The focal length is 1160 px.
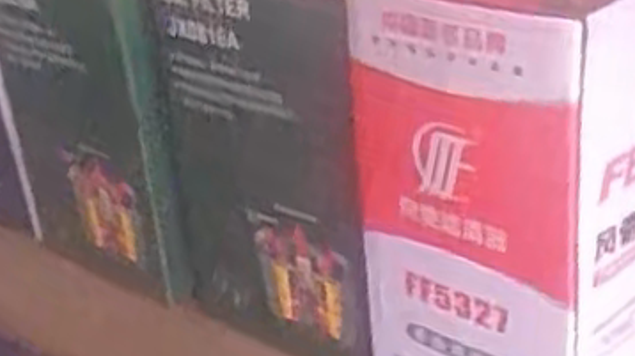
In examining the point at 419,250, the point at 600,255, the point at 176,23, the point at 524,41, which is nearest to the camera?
the point at 524,41

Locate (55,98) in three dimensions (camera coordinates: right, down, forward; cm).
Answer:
(-10.9, -3.3, 48.5)

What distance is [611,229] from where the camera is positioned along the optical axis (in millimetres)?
330

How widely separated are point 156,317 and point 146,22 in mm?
128

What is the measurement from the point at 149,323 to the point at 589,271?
21.2cm

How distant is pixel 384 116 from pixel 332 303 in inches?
3.54

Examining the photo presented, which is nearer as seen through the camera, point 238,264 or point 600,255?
point 600,255

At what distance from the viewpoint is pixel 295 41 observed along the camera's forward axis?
0.37 metres

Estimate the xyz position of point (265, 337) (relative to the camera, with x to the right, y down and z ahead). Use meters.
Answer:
(-0.020, 0.062, 0.451)

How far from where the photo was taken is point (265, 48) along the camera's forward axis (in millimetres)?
386

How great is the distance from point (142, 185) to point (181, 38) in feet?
0.24

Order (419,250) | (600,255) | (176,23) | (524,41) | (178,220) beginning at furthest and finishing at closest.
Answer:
1. (178,220)
2. (176,23)
3. (419,250)
4. (600,255)
5. (524,41)

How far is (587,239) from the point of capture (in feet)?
1.06

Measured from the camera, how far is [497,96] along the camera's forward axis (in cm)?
32.0

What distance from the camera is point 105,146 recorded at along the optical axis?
0.47 meters

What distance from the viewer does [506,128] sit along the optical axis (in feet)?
1.05

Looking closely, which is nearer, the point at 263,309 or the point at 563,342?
the point at 563,342

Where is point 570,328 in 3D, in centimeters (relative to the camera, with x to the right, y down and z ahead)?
(7.2, 4.3, 33.0)

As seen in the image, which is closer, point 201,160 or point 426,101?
point 426,101

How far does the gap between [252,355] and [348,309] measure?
0.06 metres

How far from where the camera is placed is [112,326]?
1.566 ft

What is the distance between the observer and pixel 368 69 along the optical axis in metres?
0.35

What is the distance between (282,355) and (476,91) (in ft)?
0.53
